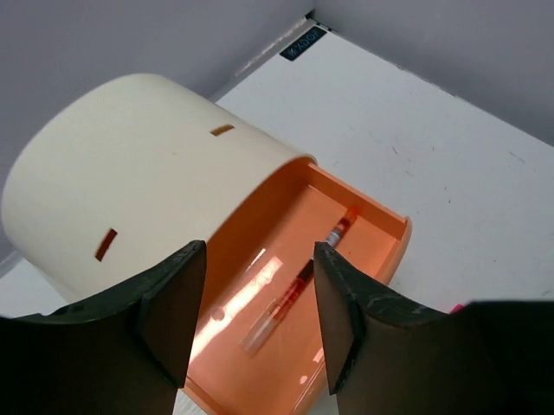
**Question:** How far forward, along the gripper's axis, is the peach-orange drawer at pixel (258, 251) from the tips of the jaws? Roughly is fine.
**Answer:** 3 in

